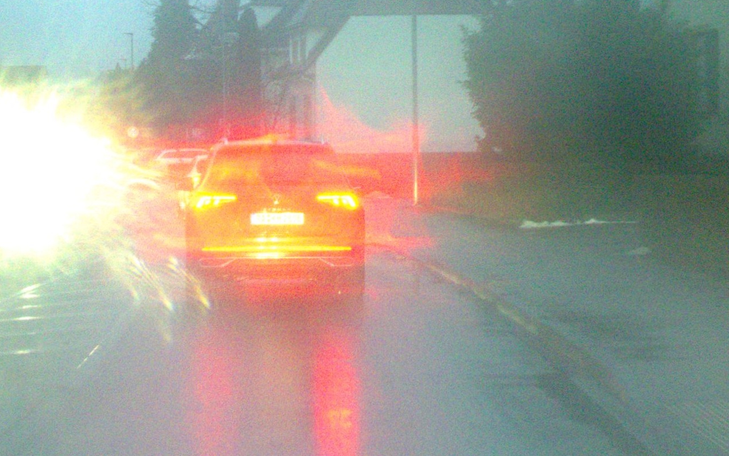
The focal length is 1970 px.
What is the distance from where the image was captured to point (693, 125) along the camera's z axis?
3418 centimetres

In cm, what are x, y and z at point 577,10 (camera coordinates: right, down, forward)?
(375, -381, 3459)

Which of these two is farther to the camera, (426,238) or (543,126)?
(543,126)

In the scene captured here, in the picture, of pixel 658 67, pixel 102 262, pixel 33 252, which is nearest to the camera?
pixel 33 252

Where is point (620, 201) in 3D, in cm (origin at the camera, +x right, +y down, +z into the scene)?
(449, -46, 3450)

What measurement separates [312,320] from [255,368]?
0.71 metres

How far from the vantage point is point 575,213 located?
3480 centimetres

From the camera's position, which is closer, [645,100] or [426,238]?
[426,238]

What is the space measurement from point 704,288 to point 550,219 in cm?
1482

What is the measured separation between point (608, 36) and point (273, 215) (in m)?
16.3

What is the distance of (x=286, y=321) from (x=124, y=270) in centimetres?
160

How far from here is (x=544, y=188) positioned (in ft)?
112

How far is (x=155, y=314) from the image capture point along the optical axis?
18369 millimetres

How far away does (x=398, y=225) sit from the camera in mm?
18844

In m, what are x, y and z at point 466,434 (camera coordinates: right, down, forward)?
(0.55, 1.10, 10.64)

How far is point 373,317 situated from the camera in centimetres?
1873

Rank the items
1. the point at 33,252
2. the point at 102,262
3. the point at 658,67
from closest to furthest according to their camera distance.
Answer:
the point at 33,252, the point at 102,262, the point at 658,67

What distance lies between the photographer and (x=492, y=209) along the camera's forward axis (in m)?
38.2

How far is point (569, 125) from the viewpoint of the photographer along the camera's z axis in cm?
3482

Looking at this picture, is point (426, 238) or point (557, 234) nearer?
point (426, 238)

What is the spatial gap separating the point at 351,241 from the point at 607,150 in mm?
15870

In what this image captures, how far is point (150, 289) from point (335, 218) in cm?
187

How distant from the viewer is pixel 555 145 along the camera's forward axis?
35.8 meters
